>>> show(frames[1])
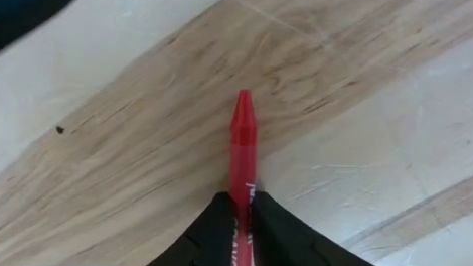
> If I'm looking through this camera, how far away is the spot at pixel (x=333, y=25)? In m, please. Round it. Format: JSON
{"estimate_m": 0.09}
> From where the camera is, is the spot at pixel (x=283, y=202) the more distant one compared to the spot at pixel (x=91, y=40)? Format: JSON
{"estimate": true}
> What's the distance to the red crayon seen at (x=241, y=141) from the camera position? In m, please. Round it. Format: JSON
{"estimate_m": 0.09}
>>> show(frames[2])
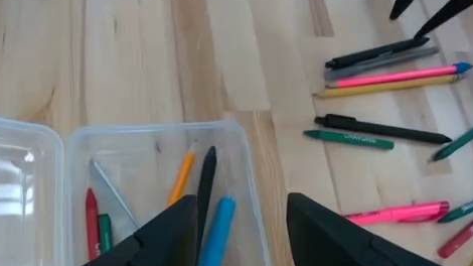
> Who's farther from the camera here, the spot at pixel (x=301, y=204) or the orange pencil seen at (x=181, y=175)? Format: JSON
{"estimate": "orange pencil seen at (x=181, y=175)"}
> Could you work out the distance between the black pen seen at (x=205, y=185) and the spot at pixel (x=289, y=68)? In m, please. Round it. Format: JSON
{"estimate_m": 0.15}
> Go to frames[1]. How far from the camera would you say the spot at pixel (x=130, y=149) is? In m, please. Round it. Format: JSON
{"estimate_m": 0.09}
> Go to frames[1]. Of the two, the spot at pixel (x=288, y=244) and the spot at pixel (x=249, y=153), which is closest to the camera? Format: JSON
{"estimate": "spot at pixel (x=288, y=244)"}
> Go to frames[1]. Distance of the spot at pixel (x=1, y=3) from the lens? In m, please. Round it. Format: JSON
{"estimate_m": 0.07}
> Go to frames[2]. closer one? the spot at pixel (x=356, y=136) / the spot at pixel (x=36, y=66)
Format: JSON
{"estimate": "spot at pixel (x=36, y=66)"}
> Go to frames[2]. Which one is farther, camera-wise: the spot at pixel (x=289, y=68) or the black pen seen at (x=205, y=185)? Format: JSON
{"estimate": "spot at pixel (x=289, y=68)"}
